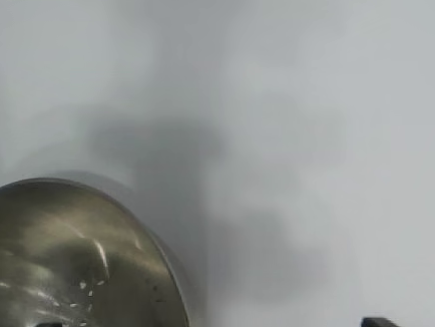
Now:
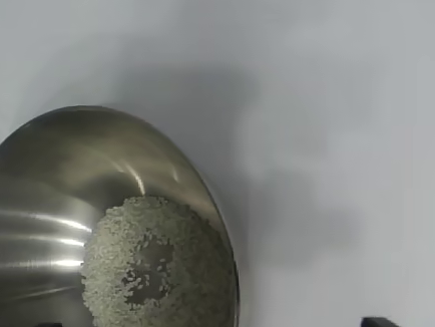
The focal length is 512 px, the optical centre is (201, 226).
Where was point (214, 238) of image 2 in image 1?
[174, 305]
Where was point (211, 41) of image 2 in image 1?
[173, 118]
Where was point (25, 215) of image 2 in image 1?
out of view
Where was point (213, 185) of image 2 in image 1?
[174, 252]
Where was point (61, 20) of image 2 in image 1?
[30, 93]
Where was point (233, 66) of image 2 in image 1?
[192, 141]
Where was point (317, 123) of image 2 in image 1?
[271, 196]
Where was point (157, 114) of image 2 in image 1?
[121, 184]
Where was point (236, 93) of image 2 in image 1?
[195, 166]
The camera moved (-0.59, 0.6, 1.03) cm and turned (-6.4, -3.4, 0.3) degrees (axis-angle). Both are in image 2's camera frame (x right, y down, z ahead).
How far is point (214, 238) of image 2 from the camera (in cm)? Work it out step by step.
Same point in image 1: (174, 305)
Lens distortion: small
Without the rotation = (174, 305) rotated by (6.4, 3.4, -0.3) degrees = (205, 247)
Shift in x = 205 − 214 = -9 px, too small to triangulate
Depth ≈ 33.4 cm
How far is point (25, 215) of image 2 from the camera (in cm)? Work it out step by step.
Same point in image 1: out of view, so can't triangulate
Depth ≈ 33.3 cm
